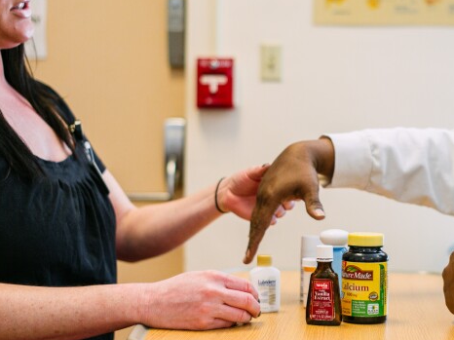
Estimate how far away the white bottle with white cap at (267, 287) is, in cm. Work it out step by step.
Opposite edges: (265, 254), (264, 313)
True size ≈ 11.4 cm
Apparent size = √((265 - 264)² + (313 - 254)²) = 59 px
Focal length ≈ 800 px
Distance = focal length × true size / apparent size = 800 × 11.4 / 59 = 154.6 cm
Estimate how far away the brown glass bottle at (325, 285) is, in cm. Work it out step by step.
Opposite edges: (323, 244), (323, 325)
True size ≈ 14.8 cm
Apparent size = 325 - 244 = 81 px
Distance = focal length × true size / apparent size = 800 × 14.8 / 81 = 146.2 cm
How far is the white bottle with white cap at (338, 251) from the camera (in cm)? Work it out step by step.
Opposite edges: (342, 230), (340, 289)
True size ≈ 11.7 cm
Apparent size = √((342 - 340)² + (289 - 230)²) = 59 px
Distance = focal length × true size / apparent size = 800 × 11.7 / 59 = 158.6 cm
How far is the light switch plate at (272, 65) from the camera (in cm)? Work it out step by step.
Opposite edges: (270, 44), (270, 82)
True size ≈ 13.8 cm
Apparent size = 82 - 44 = 38 px
Distance = focal length × true size / apparent size = 800 × 13.8 / 38 = 290.5 cm
